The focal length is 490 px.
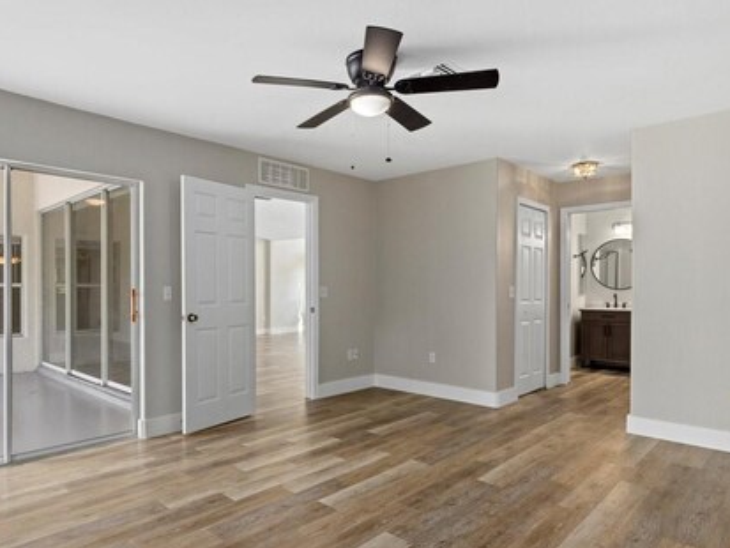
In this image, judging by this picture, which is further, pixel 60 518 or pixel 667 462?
pixel 667 462

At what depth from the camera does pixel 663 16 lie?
2.79 metres

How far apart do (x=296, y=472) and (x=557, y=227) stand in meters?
4.96

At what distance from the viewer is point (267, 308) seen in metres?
12.1

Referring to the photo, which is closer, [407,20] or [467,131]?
[407,20]

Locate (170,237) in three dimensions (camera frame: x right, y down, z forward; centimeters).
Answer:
(-173, -32, 412)

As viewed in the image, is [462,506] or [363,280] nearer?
[462,506]

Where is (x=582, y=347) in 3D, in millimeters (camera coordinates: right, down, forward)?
(3255, 1158, 8018)

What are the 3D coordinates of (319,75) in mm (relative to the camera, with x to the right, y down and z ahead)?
(-320, -1268, 3214)

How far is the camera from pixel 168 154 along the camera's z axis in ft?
13.6

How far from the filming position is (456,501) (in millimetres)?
2887

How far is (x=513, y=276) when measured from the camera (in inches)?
228

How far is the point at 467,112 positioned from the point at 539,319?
3.28 metres

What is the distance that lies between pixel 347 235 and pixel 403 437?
273cm

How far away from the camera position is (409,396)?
18.7ft

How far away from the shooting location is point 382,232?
641 cm

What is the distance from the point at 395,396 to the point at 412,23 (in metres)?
4.05

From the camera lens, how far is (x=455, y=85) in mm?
2652

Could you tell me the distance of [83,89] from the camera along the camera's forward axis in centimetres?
319

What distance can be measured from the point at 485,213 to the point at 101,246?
4.55 m

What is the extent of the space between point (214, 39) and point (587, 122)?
313cm

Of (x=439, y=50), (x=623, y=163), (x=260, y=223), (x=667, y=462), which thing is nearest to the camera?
(x=439, y=50)

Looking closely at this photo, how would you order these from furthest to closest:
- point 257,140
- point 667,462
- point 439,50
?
point 257,140 > point 667,462 > point 439,50
